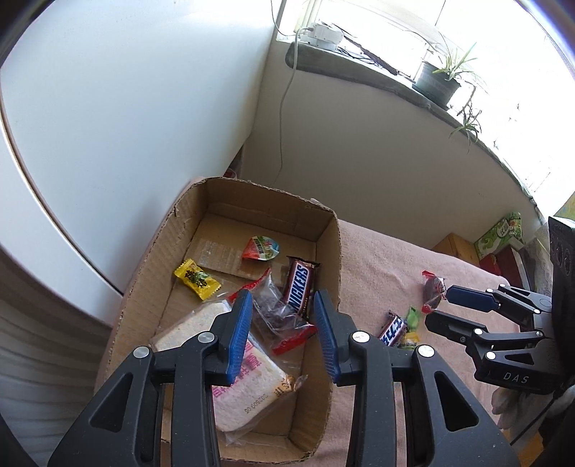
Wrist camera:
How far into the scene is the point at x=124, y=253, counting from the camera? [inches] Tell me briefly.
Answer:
Measured from the camera, the point at x=124, y=253 is 7.7 in away.
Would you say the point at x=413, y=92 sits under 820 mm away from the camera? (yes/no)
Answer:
yes
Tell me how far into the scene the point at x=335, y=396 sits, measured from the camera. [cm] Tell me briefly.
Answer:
The point at x=335, y=396 is at a depth of 18.9 cm.
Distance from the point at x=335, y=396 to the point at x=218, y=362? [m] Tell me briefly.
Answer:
The distance of the point at x=218, y=362 from the point at x=335, y=396 is about 0.191 m.
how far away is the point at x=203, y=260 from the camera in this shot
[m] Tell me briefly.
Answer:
The point at x=203, y=260 is at a depth of 0.239 m.
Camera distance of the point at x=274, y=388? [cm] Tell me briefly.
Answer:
The point at x=274, y=388 has a depth from the camera of 14.8 cm.
